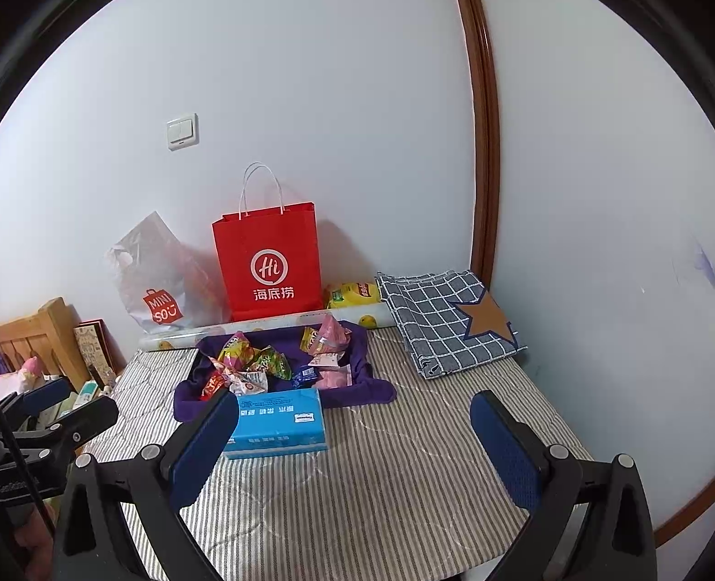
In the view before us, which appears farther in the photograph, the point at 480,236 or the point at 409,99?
the point at 480,236

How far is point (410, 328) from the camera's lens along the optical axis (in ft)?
1.801

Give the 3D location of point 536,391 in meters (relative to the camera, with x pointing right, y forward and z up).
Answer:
(0.348, 0.437, -0.187)

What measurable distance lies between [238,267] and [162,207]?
318mm

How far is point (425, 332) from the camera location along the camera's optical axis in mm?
560

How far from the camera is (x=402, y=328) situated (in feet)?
1.836

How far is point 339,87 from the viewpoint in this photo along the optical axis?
569 mm

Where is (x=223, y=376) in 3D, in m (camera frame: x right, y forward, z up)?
(-0.227, 0.421, -0.142)

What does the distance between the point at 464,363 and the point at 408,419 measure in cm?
16.4

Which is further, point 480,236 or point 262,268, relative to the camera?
point 480,236

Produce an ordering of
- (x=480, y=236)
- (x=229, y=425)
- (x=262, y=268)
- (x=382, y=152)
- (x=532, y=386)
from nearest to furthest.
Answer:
(x=229, y=425) < (x=532, y=386) < (x=262, y=268) < (x=382, y=152) < (x=480, y=236)

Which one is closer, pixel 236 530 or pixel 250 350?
pixel 236 530

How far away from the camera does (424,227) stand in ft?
2.490

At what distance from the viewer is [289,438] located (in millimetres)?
328

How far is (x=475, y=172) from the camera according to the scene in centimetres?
70.8

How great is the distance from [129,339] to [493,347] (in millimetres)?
1085

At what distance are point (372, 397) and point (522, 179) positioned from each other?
0.612 m

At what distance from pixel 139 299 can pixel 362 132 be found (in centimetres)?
69.0

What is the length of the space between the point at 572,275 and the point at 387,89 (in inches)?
24.44

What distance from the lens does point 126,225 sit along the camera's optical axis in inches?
23.25

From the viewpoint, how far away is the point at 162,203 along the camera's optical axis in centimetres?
59.9

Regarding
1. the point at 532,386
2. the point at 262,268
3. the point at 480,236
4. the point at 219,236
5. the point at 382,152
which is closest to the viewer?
the point at 532,386

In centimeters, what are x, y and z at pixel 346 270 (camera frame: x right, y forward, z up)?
(-3.0, 77.2, 5.5)
